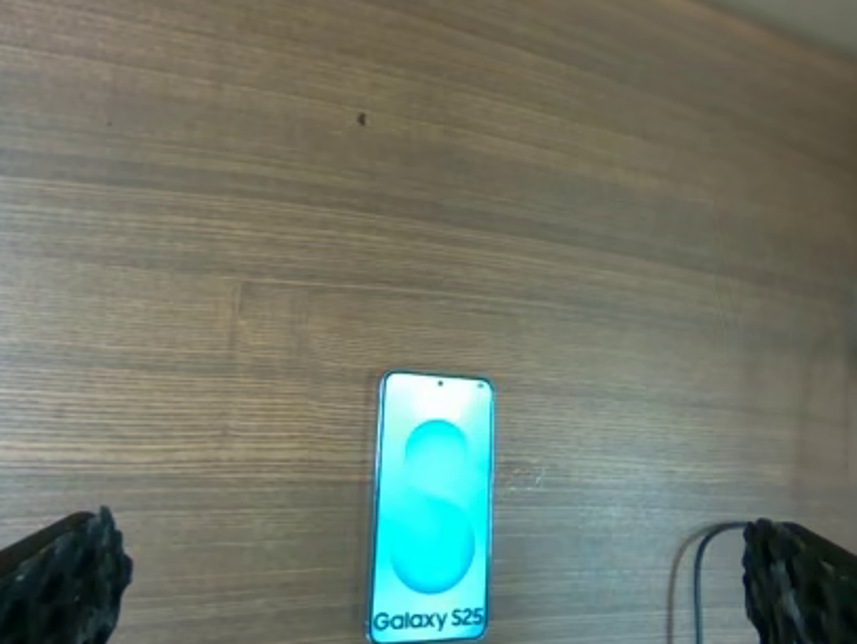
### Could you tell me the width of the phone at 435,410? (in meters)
Just about 0.067m.

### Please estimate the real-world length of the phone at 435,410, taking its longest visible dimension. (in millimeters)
142mm end to end.

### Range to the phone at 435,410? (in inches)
The phone at 435,410 sits about 15.3in away.

